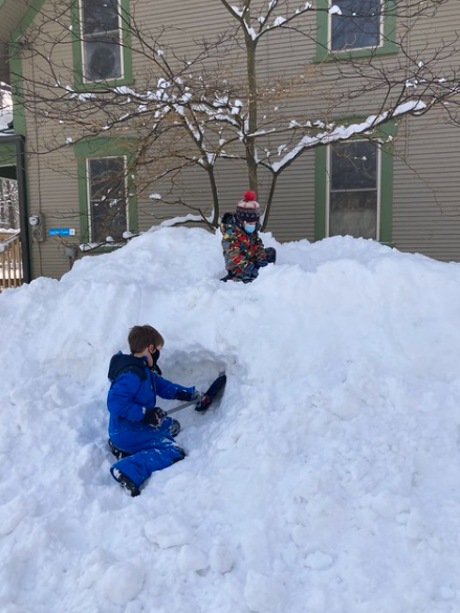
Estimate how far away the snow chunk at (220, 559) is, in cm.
250.4
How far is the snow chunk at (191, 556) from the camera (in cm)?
249.7
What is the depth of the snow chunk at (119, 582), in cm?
238.7
